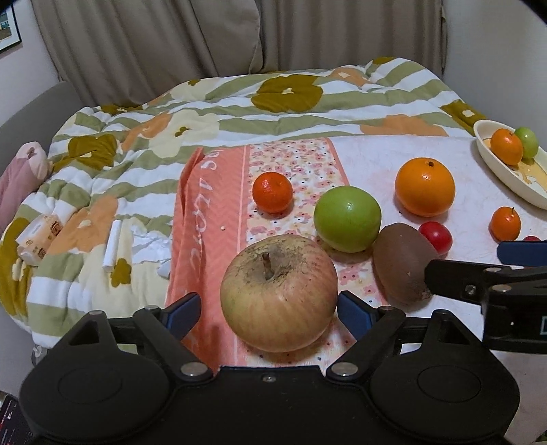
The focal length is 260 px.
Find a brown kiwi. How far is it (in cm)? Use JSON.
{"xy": [401, 263], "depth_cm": 15.9}
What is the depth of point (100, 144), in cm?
79.8
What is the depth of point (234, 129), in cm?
72.8
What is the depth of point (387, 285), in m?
0.167
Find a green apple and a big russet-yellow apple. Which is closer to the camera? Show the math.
Green apple: pixel (346, 219), depth ≈ 18.1 cm
Big russet-yellow apple: pixel (278, 294), depth ≈ 12.3 cm
Depths: 12.3 < 18.1
Answer: big russet-yellow apple
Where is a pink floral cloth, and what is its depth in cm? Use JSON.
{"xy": [212, 219], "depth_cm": 25.4}
